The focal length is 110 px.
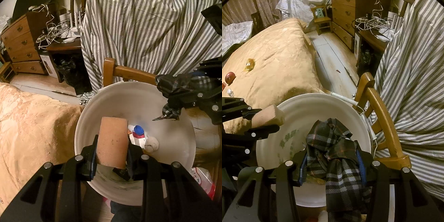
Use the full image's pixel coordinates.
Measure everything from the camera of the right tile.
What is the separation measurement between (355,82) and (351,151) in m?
0.896

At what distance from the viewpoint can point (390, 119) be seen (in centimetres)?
23.1

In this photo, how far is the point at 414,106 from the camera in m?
0.411

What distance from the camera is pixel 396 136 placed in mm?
210

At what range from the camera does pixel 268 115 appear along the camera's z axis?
0.148 meters

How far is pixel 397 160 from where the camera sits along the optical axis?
0.580 feet

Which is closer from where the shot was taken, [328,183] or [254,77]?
[328,183]

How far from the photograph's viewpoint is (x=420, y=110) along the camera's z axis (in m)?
0.382

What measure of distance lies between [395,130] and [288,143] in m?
0.327

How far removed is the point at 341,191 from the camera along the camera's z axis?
0.218 ft

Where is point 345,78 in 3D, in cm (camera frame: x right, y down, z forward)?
(11.4, -30.2, 95.1)

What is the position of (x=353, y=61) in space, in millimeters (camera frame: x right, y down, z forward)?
(230, -556, 1062)

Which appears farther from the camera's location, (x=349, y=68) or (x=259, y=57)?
(x=349, y=68)

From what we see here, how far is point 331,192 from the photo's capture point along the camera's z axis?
66 millimetres

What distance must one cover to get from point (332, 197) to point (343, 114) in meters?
0.202

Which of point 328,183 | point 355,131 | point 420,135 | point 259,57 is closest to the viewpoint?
point 328,183

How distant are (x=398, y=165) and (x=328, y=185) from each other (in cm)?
18.5
